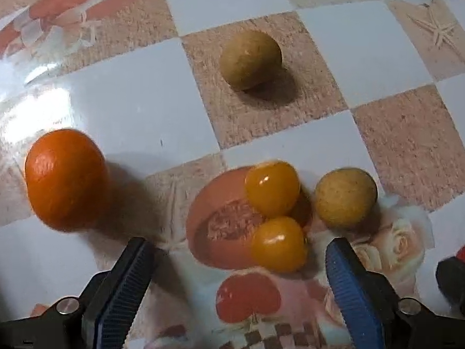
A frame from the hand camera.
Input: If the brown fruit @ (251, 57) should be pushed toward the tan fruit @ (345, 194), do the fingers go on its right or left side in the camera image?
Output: left
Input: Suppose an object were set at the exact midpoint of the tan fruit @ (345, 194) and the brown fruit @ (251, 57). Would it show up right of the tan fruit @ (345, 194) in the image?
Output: no
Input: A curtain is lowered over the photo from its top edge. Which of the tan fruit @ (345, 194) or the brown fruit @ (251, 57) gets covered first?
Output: the brown fruit
